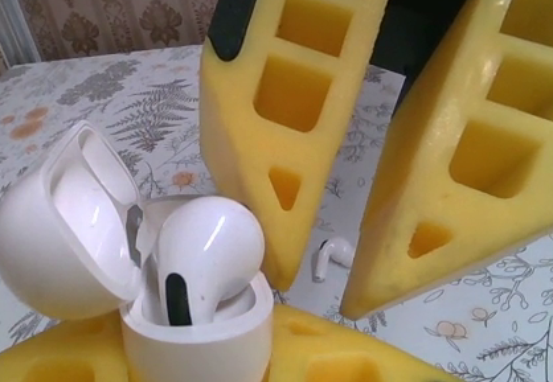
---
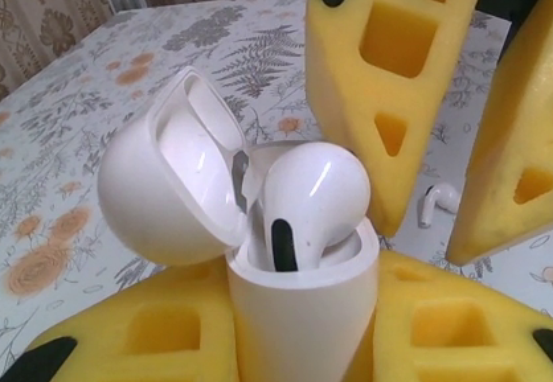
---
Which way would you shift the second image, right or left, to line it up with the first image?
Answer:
left
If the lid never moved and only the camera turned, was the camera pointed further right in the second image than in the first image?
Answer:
no
